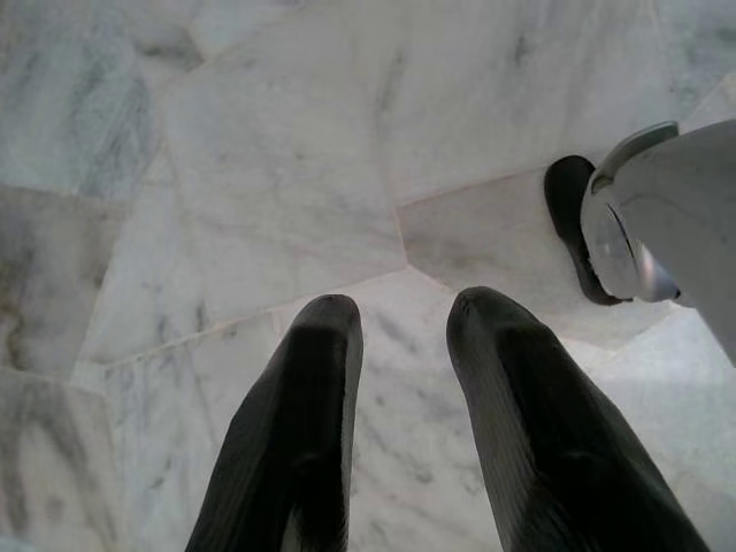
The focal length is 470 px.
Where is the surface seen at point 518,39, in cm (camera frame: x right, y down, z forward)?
(19.4, -31.4, 61.8)

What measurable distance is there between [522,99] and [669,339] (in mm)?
374

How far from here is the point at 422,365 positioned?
2.257 ft

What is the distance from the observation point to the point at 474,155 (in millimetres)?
644

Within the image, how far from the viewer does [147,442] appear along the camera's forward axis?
81.8cm

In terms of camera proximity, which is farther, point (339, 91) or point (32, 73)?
point (32, 73)

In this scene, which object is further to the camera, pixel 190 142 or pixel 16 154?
pixel 16 154

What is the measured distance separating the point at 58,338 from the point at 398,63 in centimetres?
75.7

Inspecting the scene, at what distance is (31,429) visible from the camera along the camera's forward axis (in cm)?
86.8

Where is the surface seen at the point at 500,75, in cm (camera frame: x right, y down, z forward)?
(17.3, -27.0, 62.6)

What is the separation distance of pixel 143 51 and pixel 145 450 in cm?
67.3

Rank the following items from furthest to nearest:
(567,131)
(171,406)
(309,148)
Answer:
1. (171,406)
2. (309,148)
3. (567,131)

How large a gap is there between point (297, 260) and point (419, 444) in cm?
33.2

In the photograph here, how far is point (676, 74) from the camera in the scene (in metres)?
0.584

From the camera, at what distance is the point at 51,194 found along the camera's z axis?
0.823 m

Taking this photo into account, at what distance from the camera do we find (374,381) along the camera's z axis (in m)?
0.706

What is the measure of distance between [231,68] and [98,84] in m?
0.253

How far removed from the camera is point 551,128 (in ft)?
2.032

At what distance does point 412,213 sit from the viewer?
0.670m

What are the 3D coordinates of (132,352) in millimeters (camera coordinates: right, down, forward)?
(-414, 133, 806)

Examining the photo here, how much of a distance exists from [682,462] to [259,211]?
2.280ft

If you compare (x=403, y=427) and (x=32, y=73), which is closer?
(x=403, y=427)

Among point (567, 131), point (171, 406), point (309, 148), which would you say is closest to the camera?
point (567, 131)
